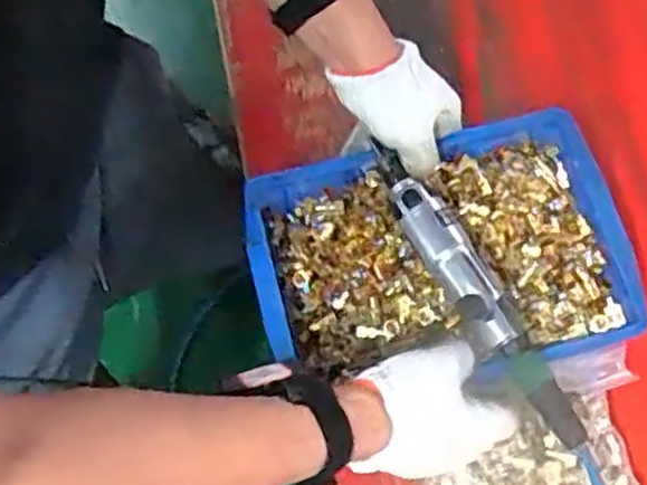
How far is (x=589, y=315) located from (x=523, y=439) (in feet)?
0.372

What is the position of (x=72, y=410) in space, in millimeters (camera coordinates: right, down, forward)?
(-136, 91, 440)

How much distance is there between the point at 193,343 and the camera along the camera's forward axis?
148.9cm

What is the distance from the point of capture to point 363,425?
52.9cm

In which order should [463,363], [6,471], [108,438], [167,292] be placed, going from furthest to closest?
1. [167,292]
2. [463,363]
3. [108,438]
4. [6,471]

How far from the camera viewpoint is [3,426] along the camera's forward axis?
16.00 inches

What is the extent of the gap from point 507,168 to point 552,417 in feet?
0.700

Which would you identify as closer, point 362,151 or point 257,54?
point 362,151

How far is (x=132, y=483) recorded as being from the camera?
1.424ft

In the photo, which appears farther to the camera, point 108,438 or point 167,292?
point 167,292

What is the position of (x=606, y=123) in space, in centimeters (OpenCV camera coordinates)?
(27.1, -11.4, 76.6)

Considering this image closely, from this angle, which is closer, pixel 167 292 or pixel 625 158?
pixel 625 158

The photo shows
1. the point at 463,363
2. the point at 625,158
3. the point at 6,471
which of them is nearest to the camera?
the point at 6,471

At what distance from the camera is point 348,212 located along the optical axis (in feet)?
2.252

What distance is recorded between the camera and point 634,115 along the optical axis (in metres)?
0.762

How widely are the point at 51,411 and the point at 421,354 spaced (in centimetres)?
25.7

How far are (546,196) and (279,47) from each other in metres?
0.304

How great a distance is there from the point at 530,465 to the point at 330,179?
28.3cm

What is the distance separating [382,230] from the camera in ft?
2.233

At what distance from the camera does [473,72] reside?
792 mm

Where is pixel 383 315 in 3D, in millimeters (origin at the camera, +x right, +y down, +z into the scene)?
(50, 61, 673)

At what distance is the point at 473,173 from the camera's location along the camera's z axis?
2.252ft

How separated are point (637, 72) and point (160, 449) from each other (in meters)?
0.576
